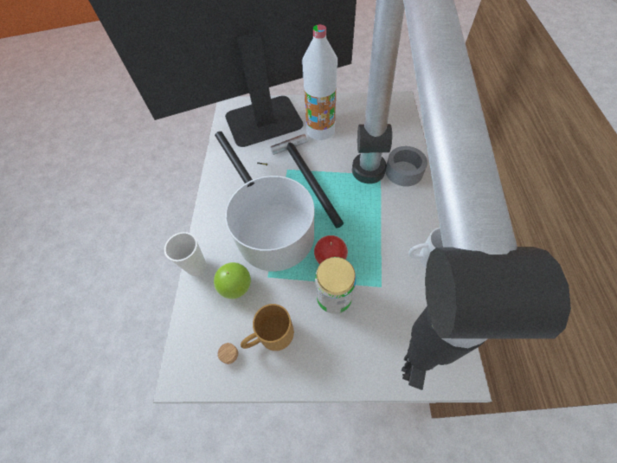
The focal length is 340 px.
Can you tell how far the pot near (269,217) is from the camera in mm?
871 mm
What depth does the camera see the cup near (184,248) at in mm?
781 mm
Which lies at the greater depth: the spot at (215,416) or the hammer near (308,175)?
the spot at (215,416)
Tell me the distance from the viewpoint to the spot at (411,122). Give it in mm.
1031 mm
